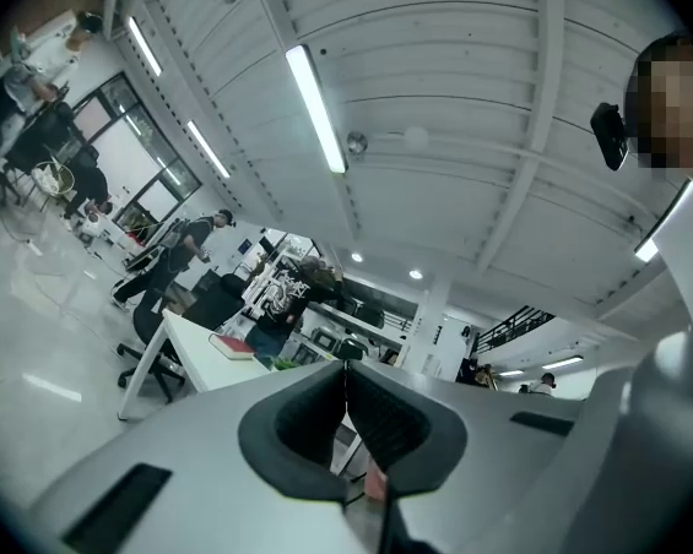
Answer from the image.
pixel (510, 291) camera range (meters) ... 2.2
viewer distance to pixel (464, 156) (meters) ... 1.4
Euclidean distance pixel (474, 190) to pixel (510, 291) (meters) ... 1.7
